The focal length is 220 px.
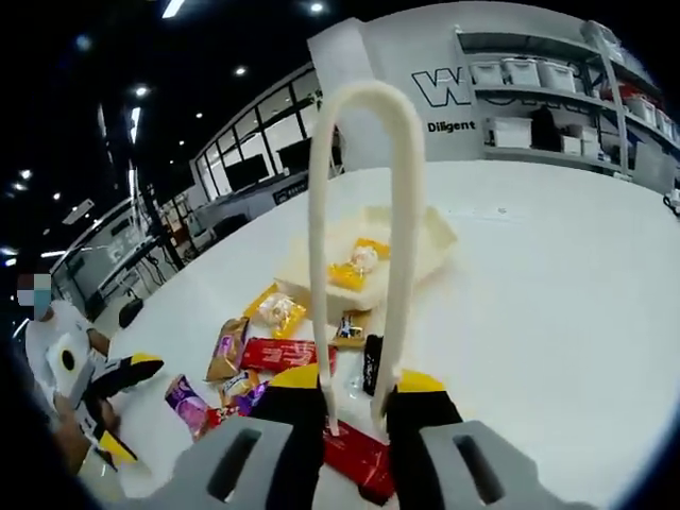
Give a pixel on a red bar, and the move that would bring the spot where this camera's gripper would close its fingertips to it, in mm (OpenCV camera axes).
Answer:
(278, 354), offset (-69, 14, 34)

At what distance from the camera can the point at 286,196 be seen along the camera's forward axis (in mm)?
2114

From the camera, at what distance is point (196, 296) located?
325 millimetres

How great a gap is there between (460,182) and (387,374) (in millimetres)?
540

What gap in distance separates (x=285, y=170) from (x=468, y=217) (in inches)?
86.36

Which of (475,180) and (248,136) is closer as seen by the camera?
(475,180)

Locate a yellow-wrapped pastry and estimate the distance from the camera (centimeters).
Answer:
[356, 266], 23.2 centimeters

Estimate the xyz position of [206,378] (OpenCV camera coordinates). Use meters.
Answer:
(-0.135, 0.103, 0.156)

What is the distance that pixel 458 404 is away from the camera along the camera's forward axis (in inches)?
4.20

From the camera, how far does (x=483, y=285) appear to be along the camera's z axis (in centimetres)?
18.5

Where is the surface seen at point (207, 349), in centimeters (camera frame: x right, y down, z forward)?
(-16.5, 9.4, 20.5)

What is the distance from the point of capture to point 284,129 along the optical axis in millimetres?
3271

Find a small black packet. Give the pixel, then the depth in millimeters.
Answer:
[372,364], 142 millimeters

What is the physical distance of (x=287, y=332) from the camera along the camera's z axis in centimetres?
19.2

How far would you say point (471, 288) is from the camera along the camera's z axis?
0.614 ft

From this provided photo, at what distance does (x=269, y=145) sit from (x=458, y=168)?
13.279 ft

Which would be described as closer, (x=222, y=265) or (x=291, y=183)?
(x=222, y=265)

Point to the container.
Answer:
(430,239)

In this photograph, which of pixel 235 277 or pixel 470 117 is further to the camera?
pixel 470 117

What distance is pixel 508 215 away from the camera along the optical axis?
28.4cm

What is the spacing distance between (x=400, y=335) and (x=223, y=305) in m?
0.290
